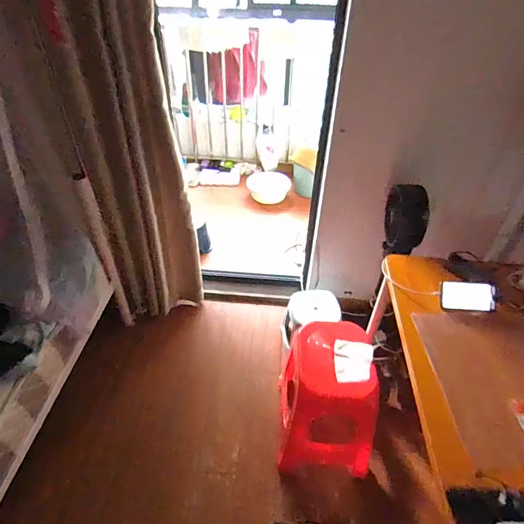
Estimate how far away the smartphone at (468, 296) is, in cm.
112.7
